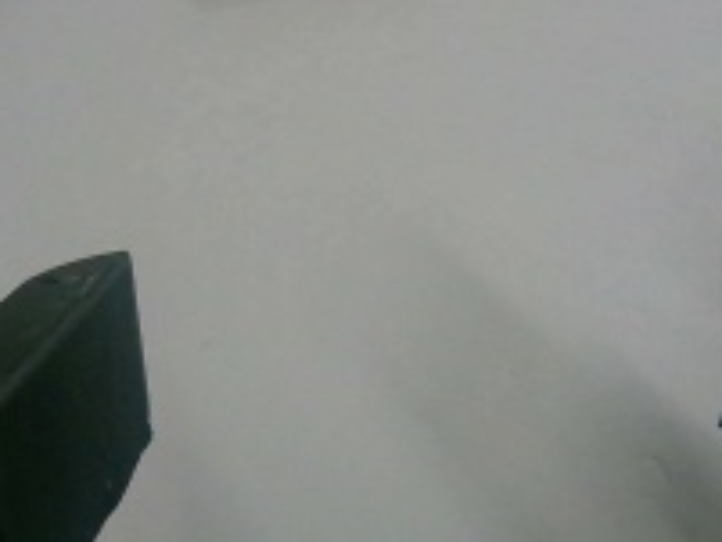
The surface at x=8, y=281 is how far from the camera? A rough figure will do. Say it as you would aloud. twenty centimetres
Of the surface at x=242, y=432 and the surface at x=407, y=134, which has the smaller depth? the surface at x=242, y=432
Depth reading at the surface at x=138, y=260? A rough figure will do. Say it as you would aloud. nineteen centimetres
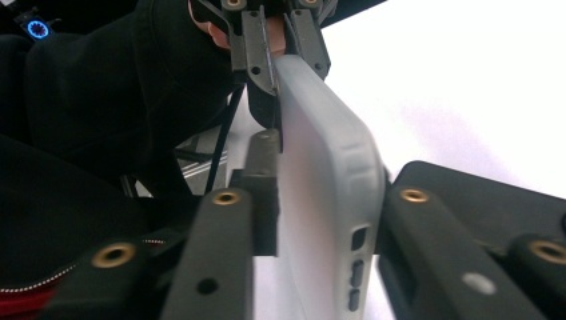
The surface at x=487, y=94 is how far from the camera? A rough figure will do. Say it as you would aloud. twenty-six centimetres
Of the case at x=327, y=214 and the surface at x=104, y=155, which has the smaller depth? the case at x=327, y=214
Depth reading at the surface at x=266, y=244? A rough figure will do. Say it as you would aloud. eight centimetres
